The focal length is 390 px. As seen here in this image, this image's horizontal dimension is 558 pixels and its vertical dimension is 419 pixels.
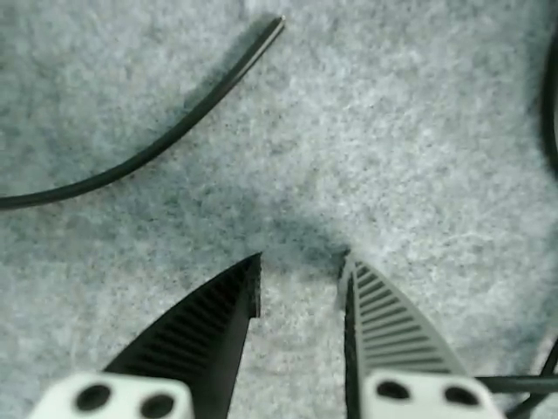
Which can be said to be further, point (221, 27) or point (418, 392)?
point (221, 27)

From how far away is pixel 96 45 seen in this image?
0.313ft

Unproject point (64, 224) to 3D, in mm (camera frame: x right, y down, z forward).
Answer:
(-62, 4, 115)

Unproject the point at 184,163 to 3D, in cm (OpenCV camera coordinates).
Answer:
(-2.5, -1.3, 10.6)

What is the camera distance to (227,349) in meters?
0.097

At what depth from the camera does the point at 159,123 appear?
0.103m

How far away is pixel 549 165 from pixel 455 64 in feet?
0.122

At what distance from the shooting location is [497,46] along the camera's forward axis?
0.300ft

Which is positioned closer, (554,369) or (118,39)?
(118,39)

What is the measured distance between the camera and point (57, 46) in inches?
3.77

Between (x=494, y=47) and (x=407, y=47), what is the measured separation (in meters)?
0.020

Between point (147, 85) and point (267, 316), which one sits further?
point (267, 316)

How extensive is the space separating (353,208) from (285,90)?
0.037m

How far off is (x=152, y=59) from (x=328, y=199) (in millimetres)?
57

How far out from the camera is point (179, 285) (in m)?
0.122

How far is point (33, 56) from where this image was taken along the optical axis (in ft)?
0.318

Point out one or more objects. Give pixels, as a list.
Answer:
- black cable (166, 140)

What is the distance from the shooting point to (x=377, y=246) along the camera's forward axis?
0.113m
